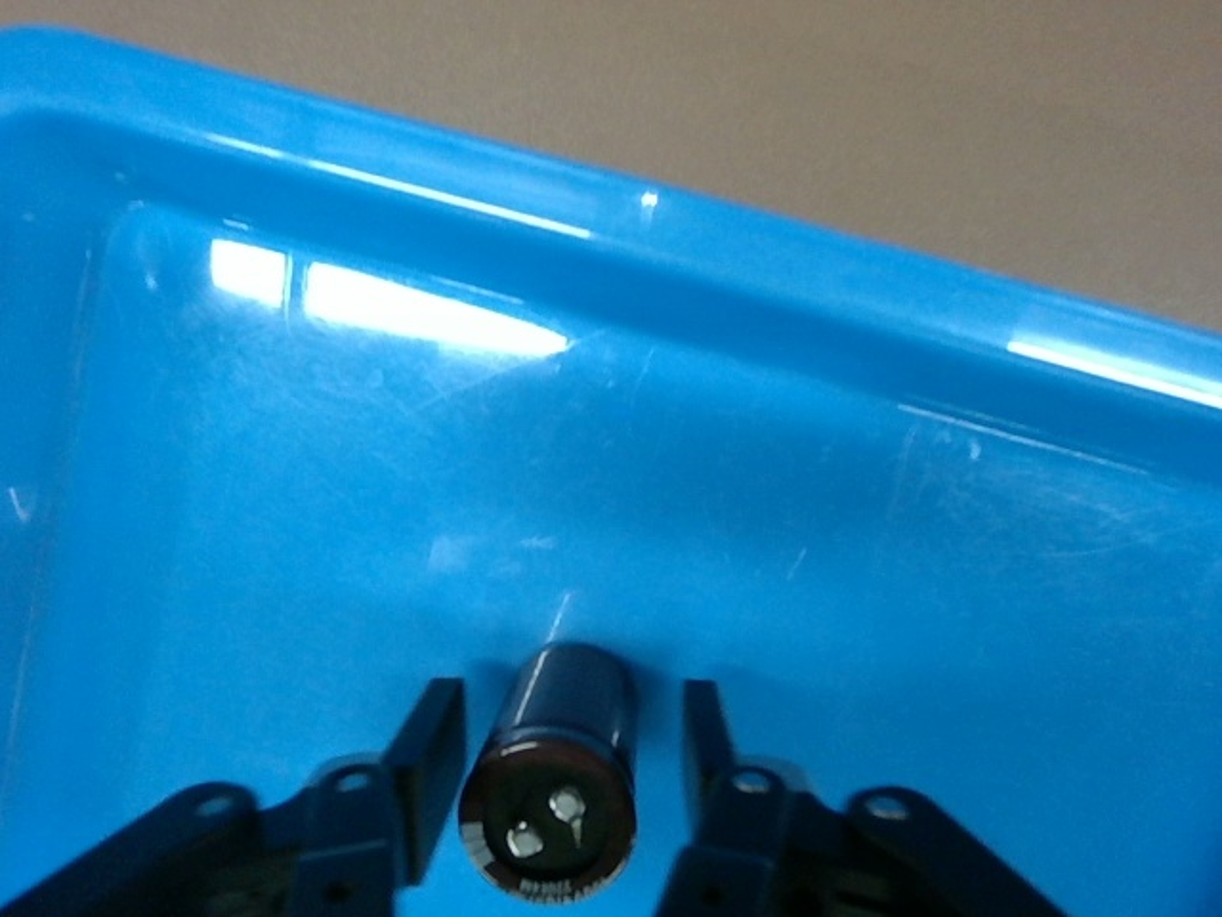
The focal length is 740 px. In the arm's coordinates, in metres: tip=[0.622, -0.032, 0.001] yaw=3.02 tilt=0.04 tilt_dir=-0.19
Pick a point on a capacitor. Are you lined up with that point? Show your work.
Capacitor: pixel (554, 776)
Going straight down, the gripper lands at: (570, 746)
Offset right in the image: about 0.002 m
Offset up in the image: about 0.014 m, ignoring height (the point only appears below the landing spot because of the viewpoint)
Image right, in the arm's axes = (cos(yaw), sin(yaw)) = (cos(3.02), sin(3.02)) = (-0.993, 0.121)
Image up, in the arm's axes = (-sin(yaw), cos(yaw)) = (-0.121, -0.993)
Move = offset right * image right + offset up * image up = 0.002 * (-0.993, 0.121) + 0.014 * (-0.121, -0.993) = (-0.004, -0.014) m
Goal = tip + move = (0.622, -0.032) + (-0.004, -0.014) = (0.618, -0.046) m
Distance to move = sqrt((-0.004)^2 + (-0.014)^2) = 0.015 m
Lined up (within 0.02 m)? 0.015 < 0.02, so yes
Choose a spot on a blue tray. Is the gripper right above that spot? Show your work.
Blue tray: pixel (764, 497)
Going straight down, the gripper lands at: (570, 746)
Offset right in the image: about 0.044 m
Offset up in the image: about 0.055 m
Image right, in the arm's axes = (cos(yaw), sin(yaw)) = (cos(3.02), sin(3.02)) = (-0.993, 0.121)
Image up, in the arm's axes = (-sin(yaw), cos(yaw)) = (-0.121, -0.993)
Move = offset right * image right + offset up * image up = 0.044 * (-0.993, 0.121) + 0.055 * (-0.121, -0.993) = (-0.050, -0.049) m
Goal = tip + move = (0.622, -0.032) + (-0.050, -0.049) = (0.572, -0.081) m
Distance to move = sqrt((-0.050)^2 + (-0.049)^2) = 0.070 m
Lined up (within 0.02 m)? 0.070 >= 0.02, so no
